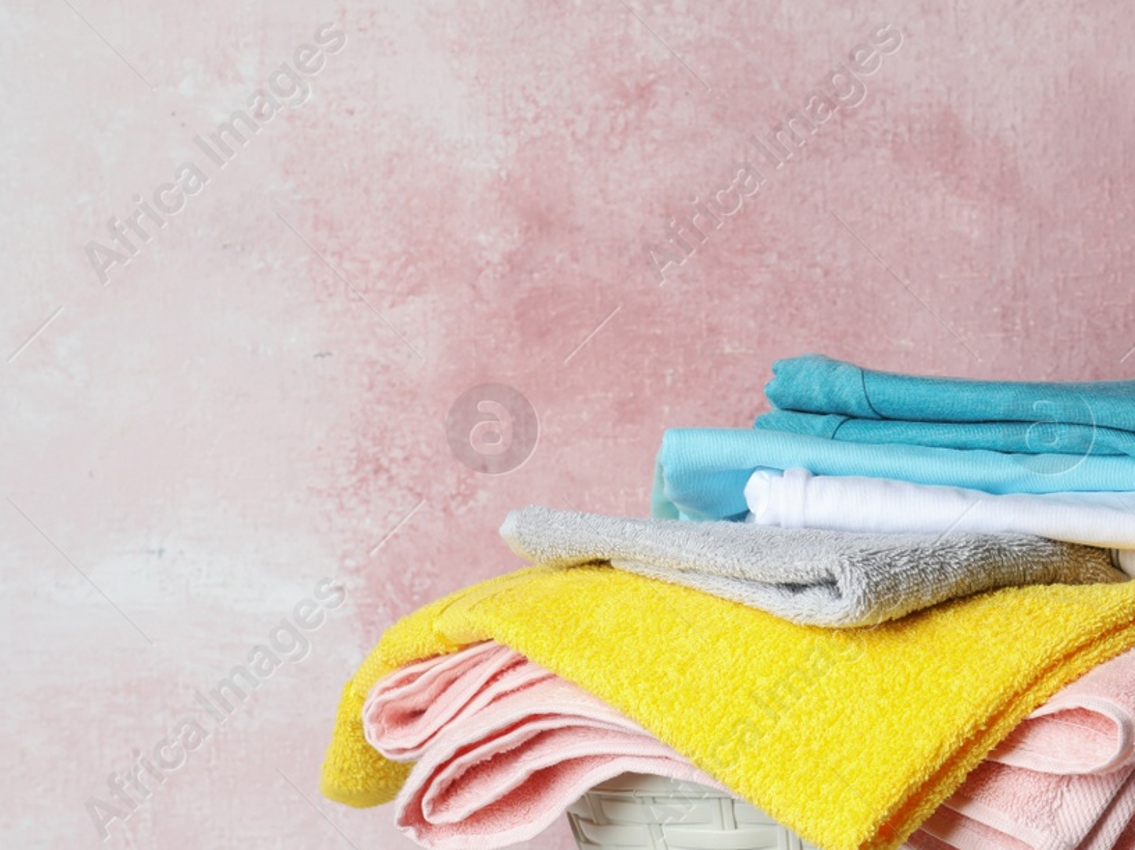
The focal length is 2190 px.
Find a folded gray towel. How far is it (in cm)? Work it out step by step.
Location: (812, 560)
Opposite edges: (500, 534), (1123, 578)
Apparent size = sqrt((1123 - 500)^2 + (578 - 534)^2) = 625 px
True size: about 23.3 cm
Distance = focal length * true size / apparent size = 2190 * 23.3 / 625 = 81.6 cm
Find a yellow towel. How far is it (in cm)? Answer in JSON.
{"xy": [792, 681], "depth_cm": 79.1}
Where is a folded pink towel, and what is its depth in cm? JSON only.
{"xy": [1038, 822], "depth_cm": 76.9}
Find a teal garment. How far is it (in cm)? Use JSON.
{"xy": [770, 449], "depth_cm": 93.2}
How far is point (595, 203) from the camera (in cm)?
119.6
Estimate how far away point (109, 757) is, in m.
1.220
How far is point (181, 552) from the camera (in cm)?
121.3
